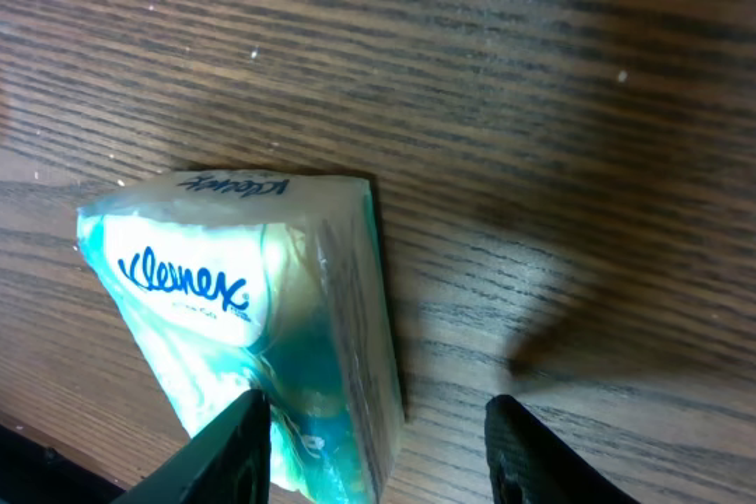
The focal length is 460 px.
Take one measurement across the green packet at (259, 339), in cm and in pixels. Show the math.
Real size: about 5.3 cm
Opposite edges: (144, 356), (387, 321)
Size in pixels = sqrt((387 - 144)^2 + (356 - 321)^2) = 246 px
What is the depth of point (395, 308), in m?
0.100
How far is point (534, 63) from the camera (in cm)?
6.5
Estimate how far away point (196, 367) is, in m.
0.093
